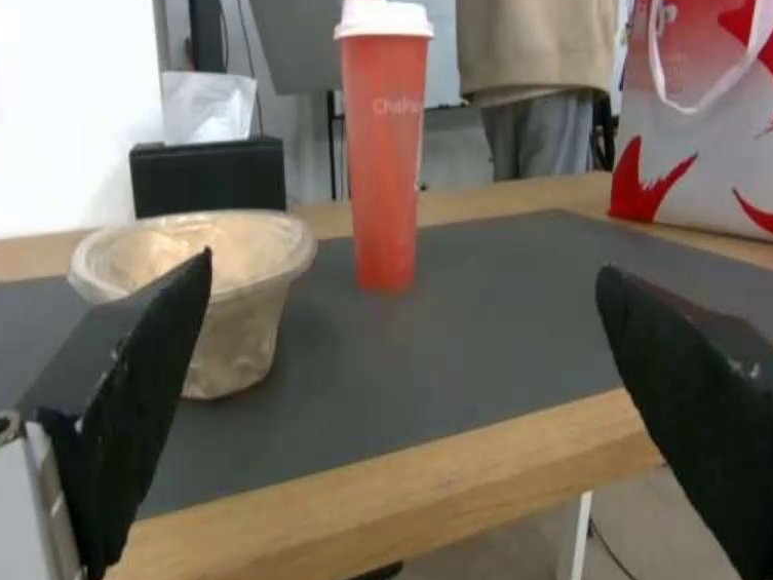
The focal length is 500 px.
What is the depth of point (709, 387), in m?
0.088
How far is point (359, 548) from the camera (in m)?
0.231
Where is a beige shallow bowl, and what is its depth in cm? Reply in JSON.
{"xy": [263, 247], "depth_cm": 39.1}
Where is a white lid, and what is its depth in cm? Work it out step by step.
Position in the image: (370, 16)
Endpoints: (342, 17), (426, 17)
Apparent size = 426 - 342 = 84 px
True size ~ 7.0 cm
Depth = focal length * true size / apparent size = 500 * 7.0 / 84 = 41.7 cm
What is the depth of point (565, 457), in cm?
26.3
